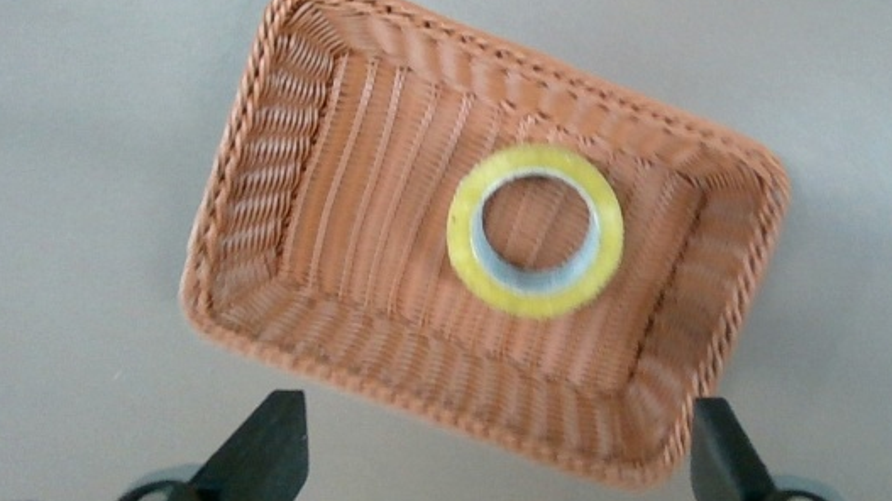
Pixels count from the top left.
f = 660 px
wrist-cam fingertip alignment to the brown basket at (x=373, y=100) (centimetres; positive means right and up):
[-10.8, 9.5]
the tape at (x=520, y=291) offset from the jaw tips along pointing direction (centimetres):
25.6
tool tip to the brown basket along axis (centimetres):
30.1
